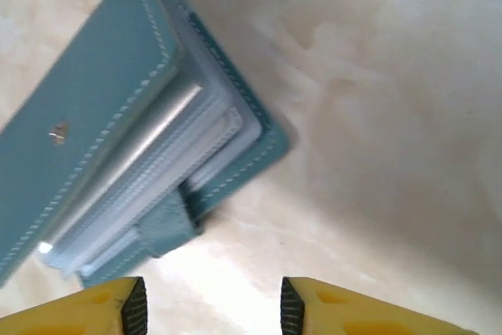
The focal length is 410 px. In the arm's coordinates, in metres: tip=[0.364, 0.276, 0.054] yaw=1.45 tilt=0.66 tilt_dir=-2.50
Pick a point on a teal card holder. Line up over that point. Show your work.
Teal card holder: pixel (124, 58)
Going straight down, the gripper lands at: (277, 254)
Offset right in the image ≈ -0.026 m
Offset up in the image ≈ 0.057 m
Image right, in the arm's axes = (cos(yaw), sin(yaw)) = (cos(1.45), sin(1.45)) = (0.121, 0.993)
Image up, in the arm's axes = (-sin(yaw), cos(yaw)) = (-0.993, 0.121)
Move = offset right × image right + offset up × image up = -0.026 × (0.121, 0.993) + 0.057 × (-0.993, 0.121) = (-0.060, -0.019) m
Target = tip + move = (0.364, 0.276) + (-0.060, -0.019) = (0.304, 0.257) m
Distance to move = √((-0.060)² + (-0.019)²) = 0.063 m
Lined up before the move (within 0.02 m)? 0.063 ≥ 0.02, so no
